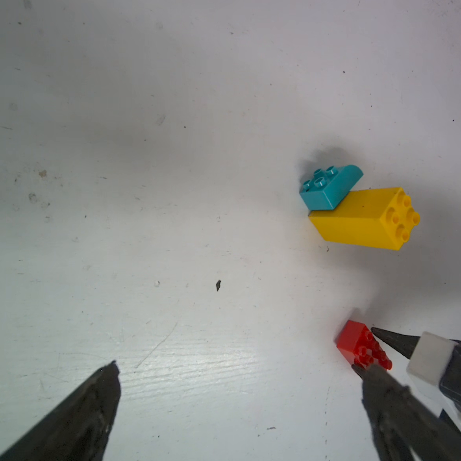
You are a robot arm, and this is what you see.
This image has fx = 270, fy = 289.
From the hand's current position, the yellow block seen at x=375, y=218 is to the right.
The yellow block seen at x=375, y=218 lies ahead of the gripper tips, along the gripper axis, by 11.0 centimeters.
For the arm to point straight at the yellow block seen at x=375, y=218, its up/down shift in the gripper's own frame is 0.9 centimeters up.
